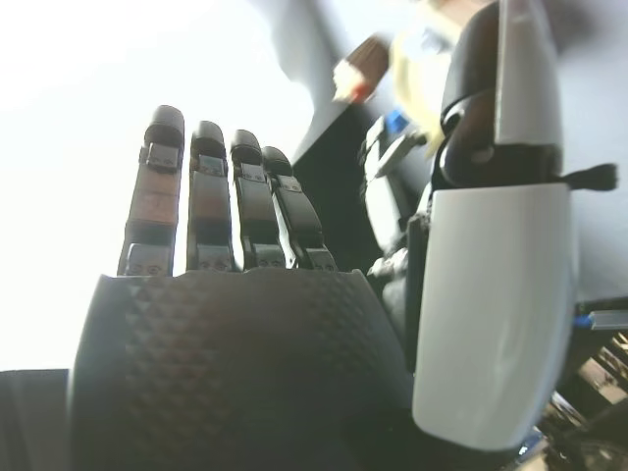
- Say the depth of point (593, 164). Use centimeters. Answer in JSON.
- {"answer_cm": 29.1}
